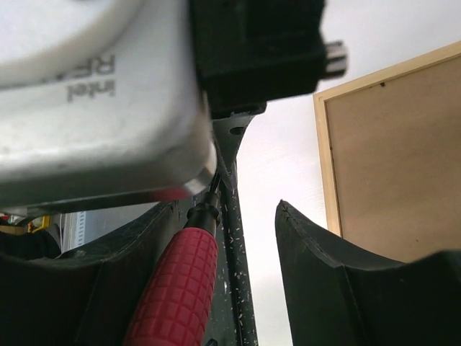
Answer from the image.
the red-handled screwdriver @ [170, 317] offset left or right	left 0.014 metres
